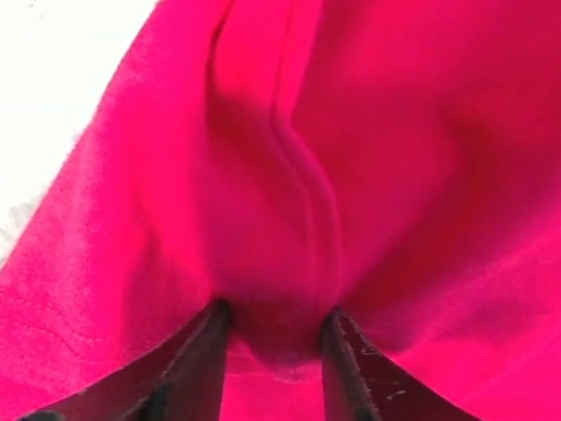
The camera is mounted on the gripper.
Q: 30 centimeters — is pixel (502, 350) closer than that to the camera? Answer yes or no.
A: yes
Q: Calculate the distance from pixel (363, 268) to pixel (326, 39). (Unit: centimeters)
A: 5.5 centimeters or so.
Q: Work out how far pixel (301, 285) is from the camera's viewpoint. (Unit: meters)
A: Depth: 0.136 meters.
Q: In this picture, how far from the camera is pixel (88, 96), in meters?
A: That's 0.121 meters.
